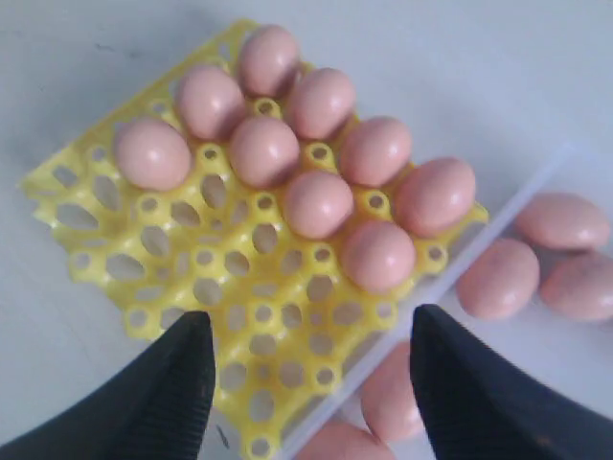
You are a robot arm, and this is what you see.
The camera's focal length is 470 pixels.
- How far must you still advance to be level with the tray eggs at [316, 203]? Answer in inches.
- 5.7 inches
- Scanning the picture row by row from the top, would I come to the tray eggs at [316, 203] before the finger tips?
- yes
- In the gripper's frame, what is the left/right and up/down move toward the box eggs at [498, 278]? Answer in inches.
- right 4.5 inches and down 2.4 inches
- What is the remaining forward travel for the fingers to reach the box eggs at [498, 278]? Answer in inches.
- 5.7 inches
